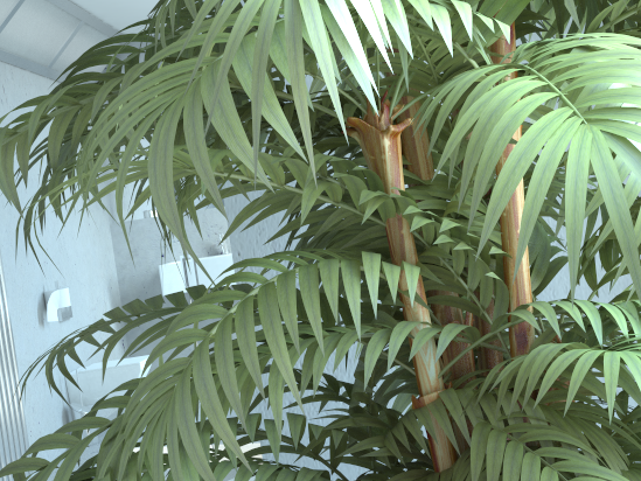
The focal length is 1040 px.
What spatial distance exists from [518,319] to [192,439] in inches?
12.3

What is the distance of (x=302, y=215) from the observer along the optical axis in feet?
2.63

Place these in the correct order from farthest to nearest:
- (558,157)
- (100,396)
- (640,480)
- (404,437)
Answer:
1. (100,396)
2. (404,437)
3. (640,480)
4. (558,157)

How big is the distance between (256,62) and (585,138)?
0.17 m

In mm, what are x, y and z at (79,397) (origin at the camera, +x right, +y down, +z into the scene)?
(-474, 309, 2105)

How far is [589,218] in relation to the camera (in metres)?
1.23

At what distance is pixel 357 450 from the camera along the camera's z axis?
37.6 inches

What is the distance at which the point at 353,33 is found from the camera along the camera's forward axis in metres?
0.52

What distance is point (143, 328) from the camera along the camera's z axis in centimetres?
209

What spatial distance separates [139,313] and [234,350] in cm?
19

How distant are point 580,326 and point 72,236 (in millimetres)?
1463

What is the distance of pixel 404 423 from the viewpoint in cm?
94

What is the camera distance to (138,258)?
2086mm

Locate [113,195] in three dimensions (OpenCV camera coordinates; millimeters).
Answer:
(-408, -90, 2085)

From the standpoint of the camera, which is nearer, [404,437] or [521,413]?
[521,413]

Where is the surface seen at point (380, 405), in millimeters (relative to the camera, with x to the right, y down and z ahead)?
(61, 168, 1065)

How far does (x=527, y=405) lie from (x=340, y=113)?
440 millimetres

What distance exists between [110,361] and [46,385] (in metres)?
0.14

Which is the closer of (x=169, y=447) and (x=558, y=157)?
(x=558, y=157)

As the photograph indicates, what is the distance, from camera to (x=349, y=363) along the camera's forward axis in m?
2.05

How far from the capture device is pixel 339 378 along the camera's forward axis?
206cm

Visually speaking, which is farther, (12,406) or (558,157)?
(12,406)

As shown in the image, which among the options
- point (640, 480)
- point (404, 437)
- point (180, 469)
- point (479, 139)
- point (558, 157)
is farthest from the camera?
point (404, 437)
